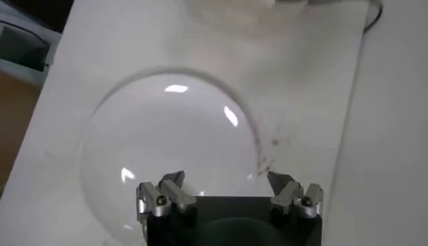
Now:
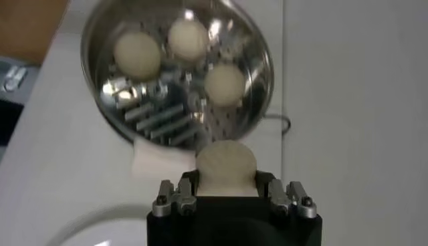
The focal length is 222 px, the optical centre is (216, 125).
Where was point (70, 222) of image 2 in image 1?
[135, 73]
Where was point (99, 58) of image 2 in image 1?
out of view
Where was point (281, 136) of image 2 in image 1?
[363, 34]
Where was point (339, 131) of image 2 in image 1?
out of view
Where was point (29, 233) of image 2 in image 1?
[100, 73]
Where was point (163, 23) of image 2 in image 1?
out of view
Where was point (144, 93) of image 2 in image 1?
out of view
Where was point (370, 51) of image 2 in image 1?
out of view
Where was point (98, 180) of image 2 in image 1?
[162, 38]
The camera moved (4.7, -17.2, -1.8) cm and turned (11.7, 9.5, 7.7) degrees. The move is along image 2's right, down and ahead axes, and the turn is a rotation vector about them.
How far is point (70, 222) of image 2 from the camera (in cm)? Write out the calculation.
Match in image 1: (135, 73)
Lens distortion: small
With the camera's turn undone = (135, 73) rotated by (-11.7, -9.5, -7.7) degrees = (89, 131)
Shift in y = 131 − 222 = -91 px
Pixels from centre = 131 − 125 = 6 px
Depth = (focal length × move down − pixels from centre × move ahead) / shift = (222 × (-17.2) − 6 × (-1.8)) / (-91) = (-3818.4 − (-10.8)) / (-91) = -3807.6 / (-91) = 41.8 cm
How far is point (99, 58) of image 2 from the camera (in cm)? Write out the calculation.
Match in image 1: out of view, so can't triangulate
Depth by eye ≈ 35.0 cm
